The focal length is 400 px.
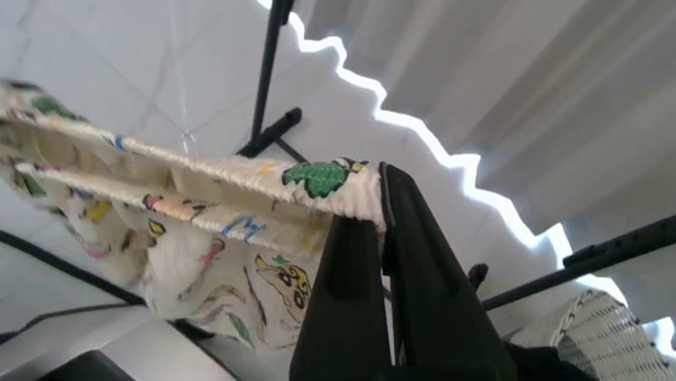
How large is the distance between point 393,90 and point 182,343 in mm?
929

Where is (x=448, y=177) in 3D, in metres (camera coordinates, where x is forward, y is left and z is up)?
(1.265, -0.357, 0.044)

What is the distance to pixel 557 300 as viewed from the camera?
3.825 feet

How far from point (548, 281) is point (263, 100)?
0.711 meters

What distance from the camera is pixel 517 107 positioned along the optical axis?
3.516 feet

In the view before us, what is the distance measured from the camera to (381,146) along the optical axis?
4.096ft

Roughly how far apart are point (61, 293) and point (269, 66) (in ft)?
2.109

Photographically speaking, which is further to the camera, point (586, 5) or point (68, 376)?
point (586, 5)

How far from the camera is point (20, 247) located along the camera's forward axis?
2.711 feet

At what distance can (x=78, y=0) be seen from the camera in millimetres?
1171

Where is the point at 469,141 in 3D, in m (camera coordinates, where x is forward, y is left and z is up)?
(1.210, -0.410, 0.151)

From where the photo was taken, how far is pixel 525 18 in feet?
3.018

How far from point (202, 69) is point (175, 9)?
0.824 ft

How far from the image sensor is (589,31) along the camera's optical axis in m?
0.862

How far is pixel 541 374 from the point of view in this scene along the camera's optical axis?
52.0cm

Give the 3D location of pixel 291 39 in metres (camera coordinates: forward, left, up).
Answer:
(1.331, 0.158, 0.514)

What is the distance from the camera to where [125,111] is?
1.070 metres

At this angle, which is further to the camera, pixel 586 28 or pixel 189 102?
pixel 189 102

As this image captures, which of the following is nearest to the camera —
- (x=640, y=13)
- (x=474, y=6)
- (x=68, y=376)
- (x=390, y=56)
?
(x=68, y=376)

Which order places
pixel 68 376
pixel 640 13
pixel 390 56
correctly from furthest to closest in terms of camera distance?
pixel 390 56 → pixel 640 13 → pixel 68 376

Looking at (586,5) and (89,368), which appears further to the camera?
(586,5)

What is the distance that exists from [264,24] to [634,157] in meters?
1.147

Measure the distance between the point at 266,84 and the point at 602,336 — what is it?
84.9 cm
